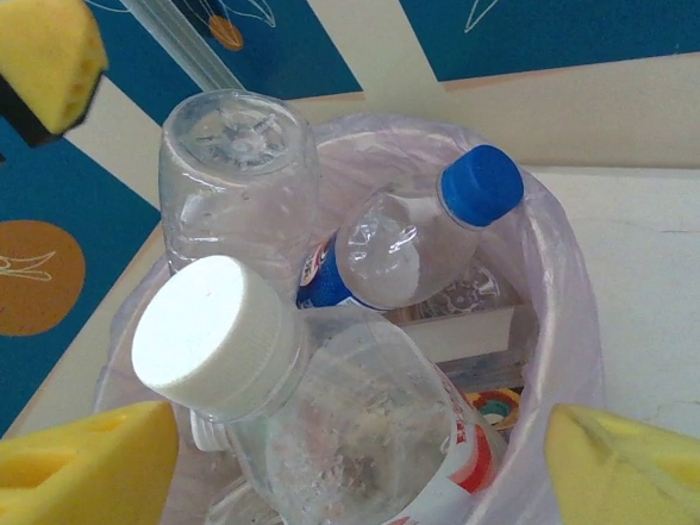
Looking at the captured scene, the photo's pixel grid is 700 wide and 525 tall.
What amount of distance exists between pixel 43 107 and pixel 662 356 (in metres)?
0.478

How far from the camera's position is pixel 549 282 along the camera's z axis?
0.165 meters

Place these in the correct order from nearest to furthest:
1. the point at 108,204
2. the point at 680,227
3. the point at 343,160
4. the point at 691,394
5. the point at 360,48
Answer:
1. the point at 343,160
2. the point at 691,394
3. the point at 680,227
4. the point at 360,48
5. the point at 108,204

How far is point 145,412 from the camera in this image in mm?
85

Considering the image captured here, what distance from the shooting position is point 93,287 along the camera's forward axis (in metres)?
0.709

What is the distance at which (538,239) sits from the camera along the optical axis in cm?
17.9

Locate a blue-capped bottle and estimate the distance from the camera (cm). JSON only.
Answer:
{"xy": [417, 241], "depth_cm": 21.2}

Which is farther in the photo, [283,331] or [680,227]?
[680,227]

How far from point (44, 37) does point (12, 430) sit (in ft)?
2.175

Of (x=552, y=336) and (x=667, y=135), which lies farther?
(x=667, y=135)

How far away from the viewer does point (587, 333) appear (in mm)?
162

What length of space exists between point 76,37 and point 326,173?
15.7 cm

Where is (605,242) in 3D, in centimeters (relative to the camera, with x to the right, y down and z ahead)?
(26.8, -2.1, 48.4)

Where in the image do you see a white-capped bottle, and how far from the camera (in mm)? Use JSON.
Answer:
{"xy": [369, 449], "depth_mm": 125}

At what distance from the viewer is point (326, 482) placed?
12.3 centimetres

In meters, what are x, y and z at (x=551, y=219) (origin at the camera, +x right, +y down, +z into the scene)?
(0.080, -0.017, 0.185)

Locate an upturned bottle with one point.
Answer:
[238,151]

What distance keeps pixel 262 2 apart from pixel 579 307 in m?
0.598

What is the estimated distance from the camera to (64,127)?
230 mm

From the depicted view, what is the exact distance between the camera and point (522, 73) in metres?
0.506
